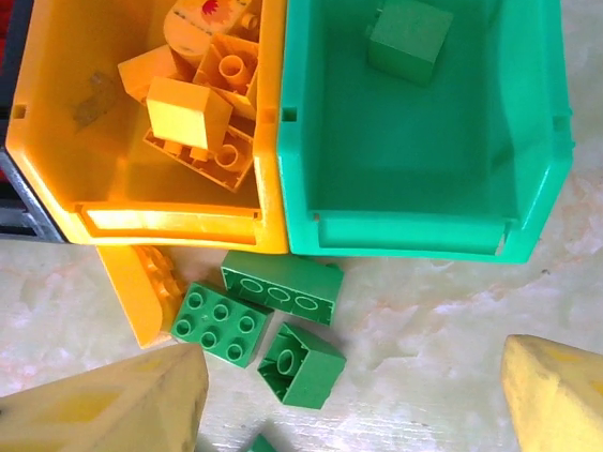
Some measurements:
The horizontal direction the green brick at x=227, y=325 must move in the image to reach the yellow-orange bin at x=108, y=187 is left.
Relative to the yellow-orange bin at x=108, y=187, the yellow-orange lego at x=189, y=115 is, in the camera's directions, 6 cm right, 4 cm up and 3 cm back.
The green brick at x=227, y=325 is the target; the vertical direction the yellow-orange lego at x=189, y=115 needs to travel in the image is down.
